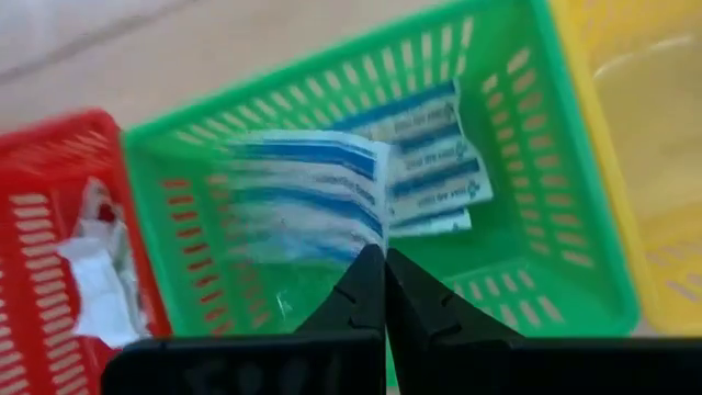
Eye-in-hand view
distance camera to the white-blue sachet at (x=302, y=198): 161 mm
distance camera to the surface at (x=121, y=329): 173 mm
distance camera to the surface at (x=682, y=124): 147 mm
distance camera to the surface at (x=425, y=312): 67 mm
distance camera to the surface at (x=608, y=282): 110 mm
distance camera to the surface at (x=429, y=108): 153 mm
